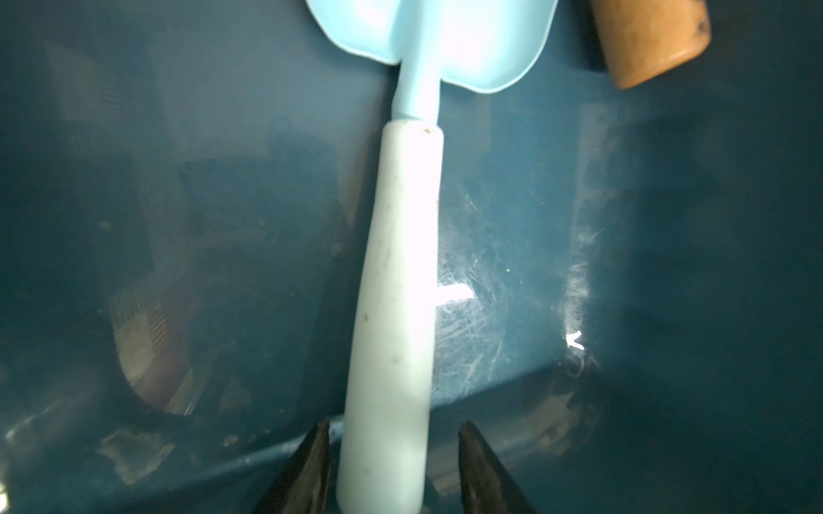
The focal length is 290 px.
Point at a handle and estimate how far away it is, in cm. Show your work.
Position in the image: (381, 475)
Opposite edges: (356, 315), (435, 321)
Size in the image = sqrt((435 - 356)^2 + (321 - 315)^2) = 79 px
Real size ≈ 2.2 cm
Depth = focal length * real size / size in the image = 290 * 2.2 / 79 = 8.1 cm
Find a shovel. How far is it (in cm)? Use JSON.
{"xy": [473, 43], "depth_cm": 8.9}
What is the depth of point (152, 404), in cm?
8.7
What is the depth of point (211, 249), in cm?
8.3
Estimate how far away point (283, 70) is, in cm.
7.8
